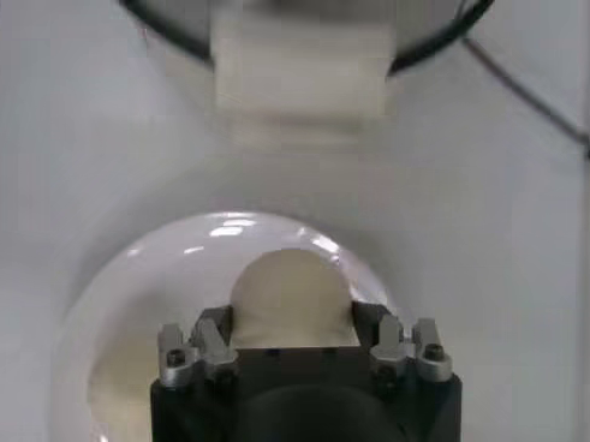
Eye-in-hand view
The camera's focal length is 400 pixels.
- does the camera sit more than 0.24 meters from pixel 107,89
Write 1 for yes and 0 for no.
= 1
- how far away is the bun seen at 292,302 from the camera in this shot
Measure in metres. A rough figure will do. Leave out the unit.
= 0.23
- Which is at less depth: pixel 381,109 or pixel 47,376?
= pixel 381,109
- Need depth of the plate seen at 124,288 from the camera. Measure in metres. A rough figure will do. Leave out the unit.
= 0.33
- How far is pixel 64,300 away from pixel 440,304? Measure in metres. A rough figure will do. Leave out the unit.
= 0.35
- Checking: how far is pixel 413,273 from my camera right now? Measure in metres. A rough figure will do. Leave out the unit.
= 0.38
- If I'm looking through this camera, how far away is pixel 64,300? Measure in metres. A rough figure will do. Leave out the unit.
= 0.35
- Measure the bun seen at 292,302 to the plate seen at 124,288, straight line. Measure in metres. A rough figure will do. Leave out the unit.
= 0.18
